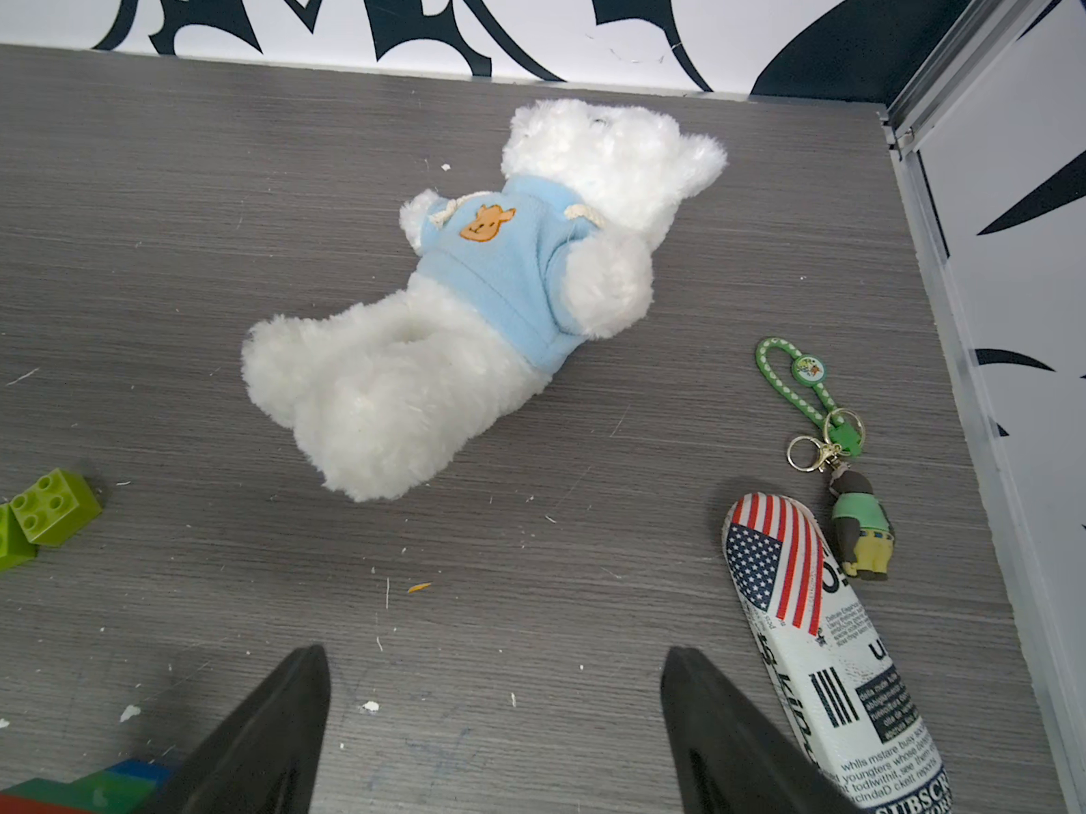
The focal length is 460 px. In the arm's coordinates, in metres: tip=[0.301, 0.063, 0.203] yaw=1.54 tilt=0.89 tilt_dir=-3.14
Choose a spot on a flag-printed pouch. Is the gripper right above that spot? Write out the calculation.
Flag-printed pouch: pixel (823, 668)
Going straight down, the gripper lands at: (518, 644)
Error right in the picture ≈ 0.159 m
Error up in the picture ≈ -0.008 m
Picture right, in the arm's axes = (cos(yaw), sin(yaw)) = (cos(1.54), sin(1.54)) = (0.031, 1.000)
Picture up, in the arm's axes = (-sin(yaw), cos(yaw)) = (-1.000, 0.031)
Move = error right · picture right + error up · picture up = 0.159 · (0.031, 1.000) + (-0.008) · (-1.000, 0.031) = (0.013, 0.159) m
New position = tip + move = (0.301, 0.063) + (0.013, 0.159) = (0.314, 0.222) m
Distance to move = √(0.013² + 0.159²) = 0.160 m
Lined up (within 0.02 m)? 0.160 ≥ 0.02, so no
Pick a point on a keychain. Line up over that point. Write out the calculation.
Keychain: pixel (810, 391)
Going straight down, the gripper lands at: (518, 644)
Error right in the picture ≈ 0.209 m
Error up in the picture ≈ 0.155 m
Picture right, in the arm's axes = (cos(yaw), sin(yaw)) = (cos(1.54), sin(1.54)) = (0.031, 1.000)
Picture up, in the arm's axes = (-sin(yaw), cos(yaw)) = (-1.000, 0.031)
Move = error right · picture right + error up · picture up = 0.209 · (0.031, 1.000) + 0.155 · (-1.000, 0.031) = (-0.149, 0.214) m
New position = tip + move = (0.301, 0.063) + (-0.149, 0.214) = (0.152, 0.277) m
Distance to move = √((-0.149)² + 0.214²) = 0.261 m
Already lined up (within 0.02 m)? 0.261 ≥ 0.02, so no
